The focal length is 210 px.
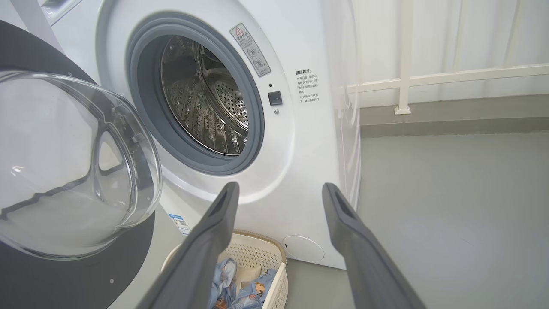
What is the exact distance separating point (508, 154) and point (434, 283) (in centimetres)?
65.5

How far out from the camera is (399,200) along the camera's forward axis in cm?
69.9

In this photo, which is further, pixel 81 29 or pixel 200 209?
pixel 200 209

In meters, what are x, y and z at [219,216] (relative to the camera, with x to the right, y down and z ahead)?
(-0.021, 0.018, 0.085)

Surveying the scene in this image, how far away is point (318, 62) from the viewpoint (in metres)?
0.280

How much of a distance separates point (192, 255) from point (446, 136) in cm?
120.2

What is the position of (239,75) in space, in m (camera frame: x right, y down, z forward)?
(-0.056, -0.159, 0.350)

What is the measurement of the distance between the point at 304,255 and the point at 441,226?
39.9cm

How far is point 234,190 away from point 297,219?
0.397 m

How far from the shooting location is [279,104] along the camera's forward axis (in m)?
0.356

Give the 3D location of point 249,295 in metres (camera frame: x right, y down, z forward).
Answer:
(-0.050, 0.262, 0.443)

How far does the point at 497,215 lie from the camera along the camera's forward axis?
56.2 cm

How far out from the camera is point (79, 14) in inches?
15.42

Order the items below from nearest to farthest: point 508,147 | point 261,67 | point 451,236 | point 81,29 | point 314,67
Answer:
1. point 314,67
2. point 261,67
3. point 81,29
4. point 451,236
5. point 508,147

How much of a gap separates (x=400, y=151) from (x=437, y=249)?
0.513 metres

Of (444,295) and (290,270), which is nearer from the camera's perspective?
(444,295)

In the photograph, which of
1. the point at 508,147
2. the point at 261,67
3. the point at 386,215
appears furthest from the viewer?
the point at 508,147

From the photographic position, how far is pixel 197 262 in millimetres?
68

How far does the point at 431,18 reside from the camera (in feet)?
2.917

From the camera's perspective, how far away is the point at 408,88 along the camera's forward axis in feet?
3.324

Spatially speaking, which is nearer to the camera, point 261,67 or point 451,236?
point 261,67

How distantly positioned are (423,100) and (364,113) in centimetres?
31.5

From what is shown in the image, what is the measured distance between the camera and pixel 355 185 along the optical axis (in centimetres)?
62.3
